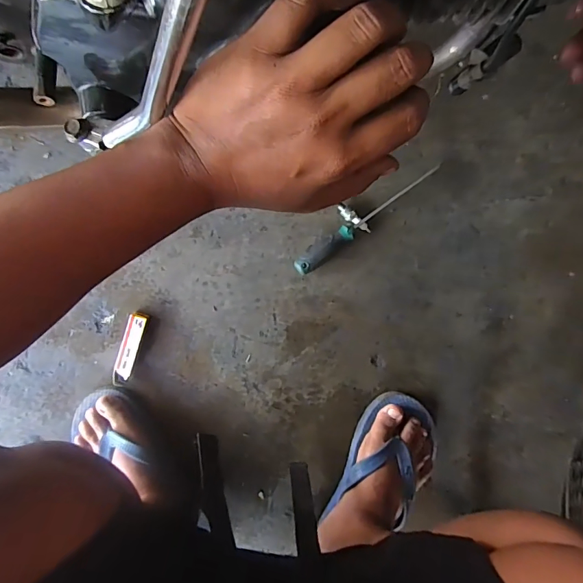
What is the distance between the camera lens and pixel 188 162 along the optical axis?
21.8 cm

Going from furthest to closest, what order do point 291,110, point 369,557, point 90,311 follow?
point 90,311 → point 369,557 → point 291,110

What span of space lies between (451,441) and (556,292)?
25.8cm

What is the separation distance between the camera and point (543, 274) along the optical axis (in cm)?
63.3

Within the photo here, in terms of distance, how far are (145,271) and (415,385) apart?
0.412 metres

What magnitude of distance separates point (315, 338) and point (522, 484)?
0.371 metres

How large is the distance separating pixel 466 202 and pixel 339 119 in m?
0.464

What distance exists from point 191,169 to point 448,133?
48.5 cm

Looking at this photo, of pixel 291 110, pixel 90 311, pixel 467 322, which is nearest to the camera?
pixel 291 110

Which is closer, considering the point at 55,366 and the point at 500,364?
the point at 55,366

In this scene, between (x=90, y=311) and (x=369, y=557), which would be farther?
(x=90, y=311)

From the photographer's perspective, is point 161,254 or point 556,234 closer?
point 161,254

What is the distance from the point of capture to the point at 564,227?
24.37 inches

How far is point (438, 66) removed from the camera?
43.7 cm

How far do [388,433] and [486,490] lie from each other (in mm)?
191

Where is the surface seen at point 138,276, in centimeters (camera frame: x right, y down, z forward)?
(-21.1, -2.1, 56.2)

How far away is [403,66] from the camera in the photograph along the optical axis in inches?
7.65

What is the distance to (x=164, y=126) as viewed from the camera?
0.720 feet

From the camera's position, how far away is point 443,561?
1.110ft

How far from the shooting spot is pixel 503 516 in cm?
34.4

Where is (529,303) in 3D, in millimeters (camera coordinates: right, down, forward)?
(331, 15, 633)

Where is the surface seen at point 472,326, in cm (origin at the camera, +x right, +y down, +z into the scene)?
(24.8, 4.7, 61.9)

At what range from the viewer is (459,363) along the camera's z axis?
2.088ft
